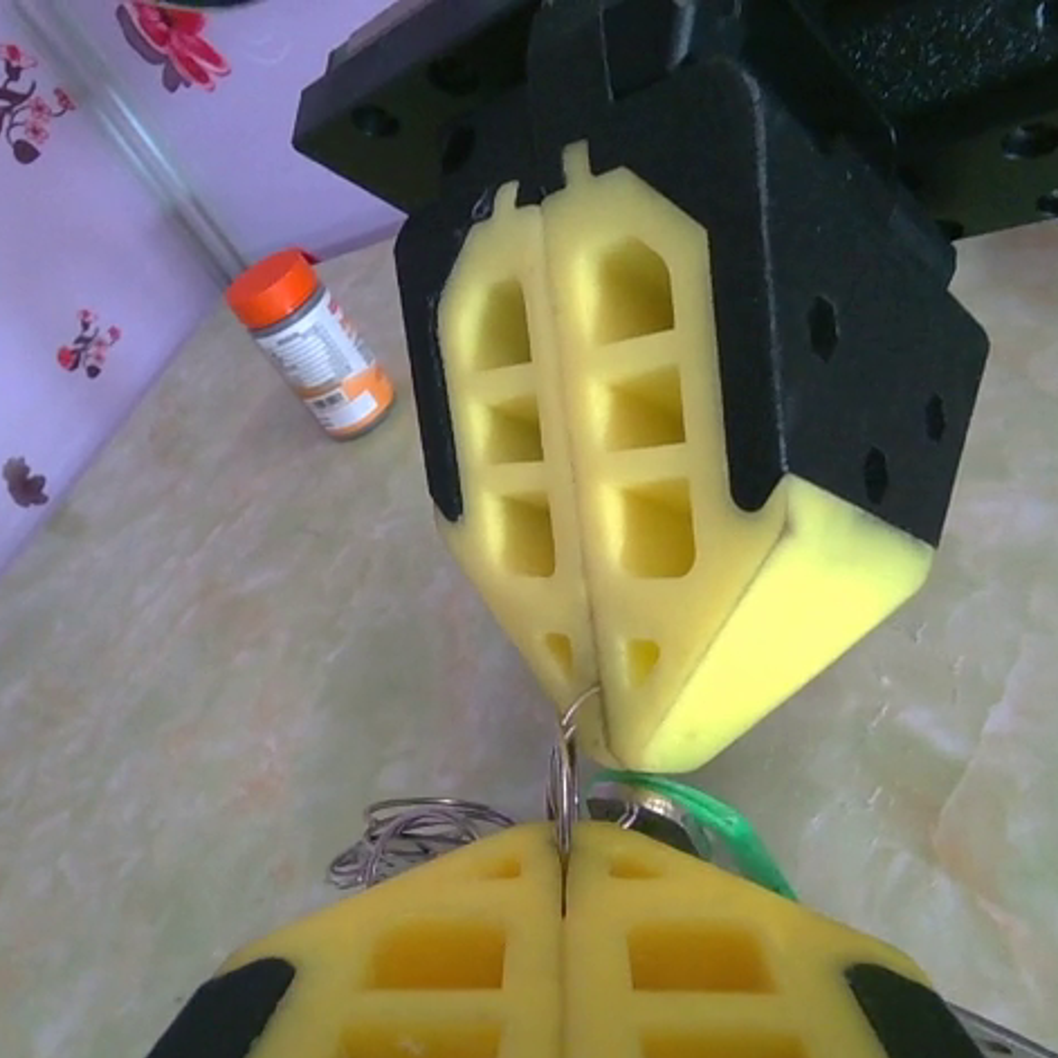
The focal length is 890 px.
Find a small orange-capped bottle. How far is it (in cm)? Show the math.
Location: (281, 302)
Edge pixels: (255, 263), (377, 421)
Apparent span = √((377 − 255)² + (421 − 263)²) = 200 px
Real span ≈ 11.5 cm
Depth = focal length × real span ÷ apparent span = 890 × 11.5 ÷ 200 = 51.2 cm
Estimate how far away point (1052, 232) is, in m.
0.407
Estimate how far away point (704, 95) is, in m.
0.078
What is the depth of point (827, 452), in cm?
8.3
